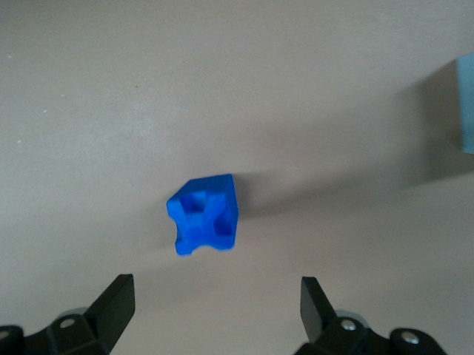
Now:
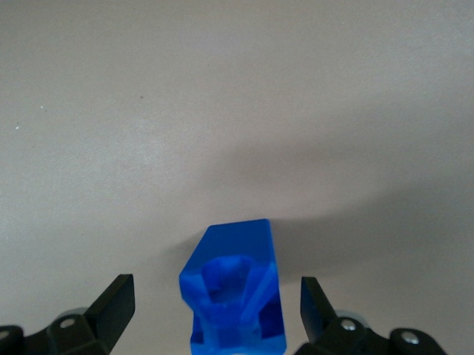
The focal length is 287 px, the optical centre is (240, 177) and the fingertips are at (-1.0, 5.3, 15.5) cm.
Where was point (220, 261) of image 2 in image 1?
[192, 195]
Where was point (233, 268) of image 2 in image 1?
[201, 199]
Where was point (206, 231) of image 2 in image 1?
[186, 183]
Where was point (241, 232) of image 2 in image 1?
[210, 181]
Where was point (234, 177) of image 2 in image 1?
[206, 144]
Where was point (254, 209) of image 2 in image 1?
[222, 167]
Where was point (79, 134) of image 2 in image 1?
[91, 115]
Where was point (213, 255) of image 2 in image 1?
[188, 191]
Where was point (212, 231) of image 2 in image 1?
[190, 182]
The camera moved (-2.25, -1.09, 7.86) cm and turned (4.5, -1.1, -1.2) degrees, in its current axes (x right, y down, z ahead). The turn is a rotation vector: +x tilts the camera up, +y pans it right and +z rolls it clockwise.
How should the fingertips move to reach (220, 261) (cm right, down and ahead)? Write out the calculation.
In image 1: (192, 195)
Lens distortion: small
Corrected for the turn = (192, 195) rotated by (-4.5, 1.1, 1.2) degrees = (197, 217)
Shift in y = 217 − 261 = -44 px
Pixels from centre = 217 − 177 = 40 px
Depth = (focal length × move down − pixels from centre × move ahead) / shift = (287 × (-1.09) − 40 × 7.86) / (-44) = (-312.83 − 314.4) / (-44) = -627.23 / (-44) = 14.3 cm
Right of the camera = (x − centre x) × depth / focal length = (220 − 240) × 14.3 / 287 = -1.0 cm
Down from the camera = (y − centre y) × depth / focal length = (261 − 177) × 14.3 / 287 = 4.2 cm
Offset = (right, down, depth) − fingertips = (-1.0, 4.2, 14.3) − (-1.0, 5.3, 15.5) = (0.0, -1.1, -1.2) cm
Would closing now pinch that exact spot? maybe
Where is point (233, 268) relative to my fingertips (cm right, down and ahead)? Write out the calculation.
In image 1: (201, 199)
Lens distortion: small
Corrected for the turn = (201, 199) rotated by (-4.5, 1.1, 1.2) degrees = (206, 221)
Shift in y = 221 − 268 = -47 px
Pixels from centre = 221 − 177 = 44 px
Depth = (focal length × move down − pixels from centre × move ahead) / shift = (287 × (-1.09) − 44 × 7.86) / (-47) = (-312.83 − 345.84) / (-47) = -658.67 / (-47) = 14.0 cm
Right of the camera = (x − centre x) × depth / focal length = (233 − 240) × 14.0 / 287 = -0.3 cm
Down from the camera = (y − centre y) × depth / focal length = (268 − 177) × 14.0 / 287 = 4.4 cm
Offset = (right, down, depth) − fingertips = (-0.3, 4.4, 14.0) − (-1.0, 5.3, 15.5) = (0.7, -0.9, -1.5) cm
Would closing now pinch that exact spot? maybe
